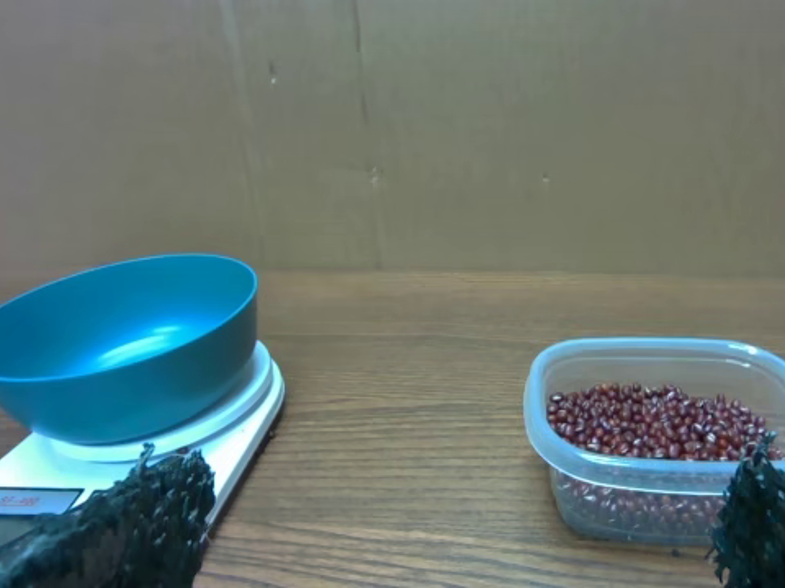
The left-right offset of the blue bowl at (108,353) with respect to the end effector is 28 cm left.
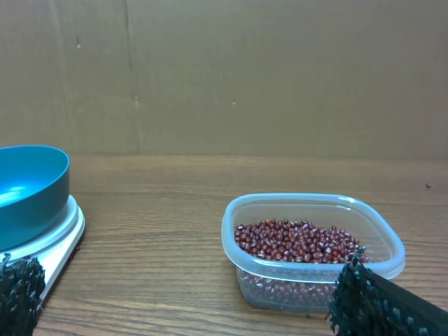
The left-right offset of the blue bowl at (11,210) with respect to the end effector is 18 cm left.
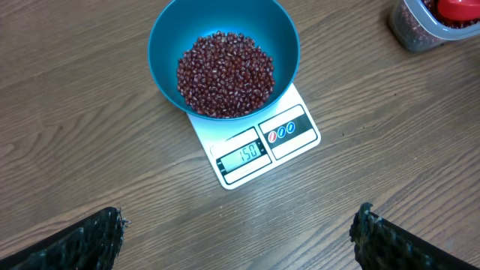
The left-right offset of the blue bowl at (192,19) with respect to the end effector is 6 cm left.
